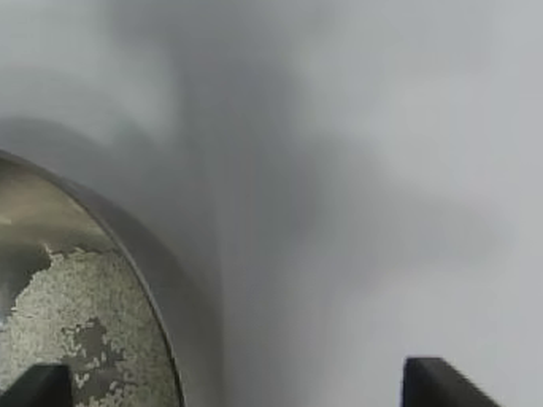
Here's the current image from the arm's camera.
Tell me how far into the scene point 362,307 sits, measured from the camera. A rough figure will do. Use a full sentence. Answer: The distance between the camera and point 362,307 comes out to 13 in.
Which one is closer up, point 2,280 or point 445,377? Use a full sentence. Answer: Between point 2,280 and point 445,377, the lens is nearest to point 445,377.
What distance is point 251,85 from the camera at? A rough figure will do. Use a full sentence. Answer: From the look of it, point 251,85 is 14 in from the camera.
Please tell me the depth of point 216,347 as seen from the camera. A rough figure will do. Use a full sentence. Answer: The distance between the camera and point 216,347 comes out to 14 in.
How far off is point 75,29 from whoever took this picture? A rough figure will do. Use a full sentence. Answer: From the lens, point 75,29 is about 15 in away.
